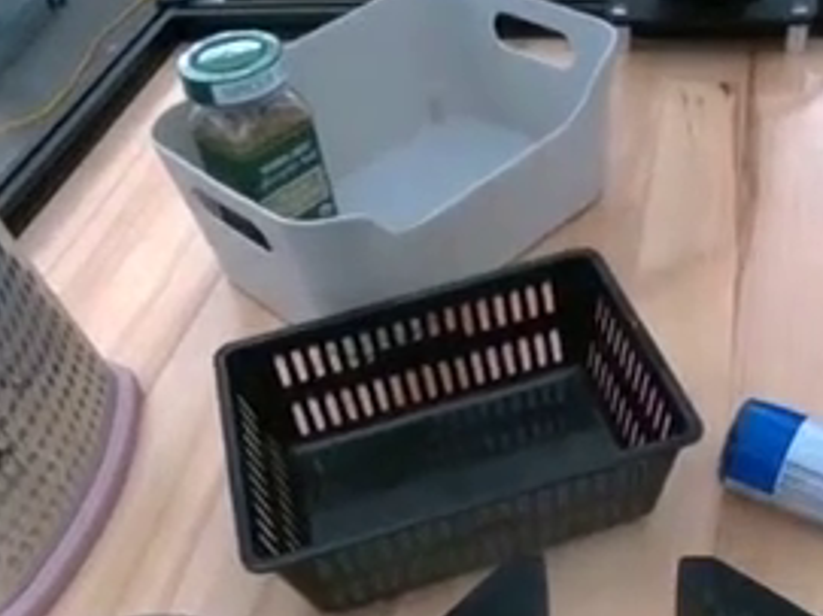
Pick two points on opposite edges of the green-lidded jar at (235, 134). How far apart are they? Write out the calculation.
Physical size ≈ 5.1 cm
Edge pixels: (196, 144), (308, 116)
Size in the image = √((308 - 196)² + (144 - 116)²) = 115 px
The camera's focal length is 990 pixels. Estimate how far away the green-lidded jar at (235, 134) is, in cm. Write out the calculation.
Distance = focal length × physical size / size in the image = 990 × 5.1 / 115 = 43.9 cm
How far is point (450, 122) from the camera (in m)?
0.55
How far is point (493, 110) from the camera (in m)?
0.54
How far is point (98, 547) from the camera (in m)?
0.39
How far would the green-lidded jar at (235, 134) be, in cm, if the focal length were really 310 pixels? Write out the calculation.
Distance = focal length × physical size / size in the image = 310 × 5.1 / 115 = 13.7 cm
